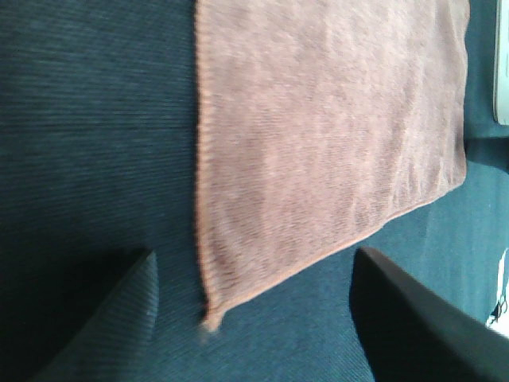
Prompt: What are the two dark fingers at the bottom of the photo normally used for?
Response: picking up and holding things

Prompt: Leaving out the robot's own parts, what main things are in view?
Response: pinkish-brown cloth, dark blue fabric surface, white objects at the right edge

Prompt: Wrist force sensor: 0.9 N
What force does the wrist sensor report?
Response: The wrist sensor reports a force of 0.9 N.

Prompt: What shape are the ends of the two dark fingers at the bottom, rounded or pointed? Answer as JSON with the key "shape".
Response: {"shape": "rounded"}

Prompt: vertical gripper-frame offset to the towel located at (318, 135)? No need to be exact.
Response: Estimate: 2 cm up.

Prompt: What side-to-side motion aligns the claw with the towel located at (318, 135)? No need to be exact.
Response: Estimate: 3 cm right.

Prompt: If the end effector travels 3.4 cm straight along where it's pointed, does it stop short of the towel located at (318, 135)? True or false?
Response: true

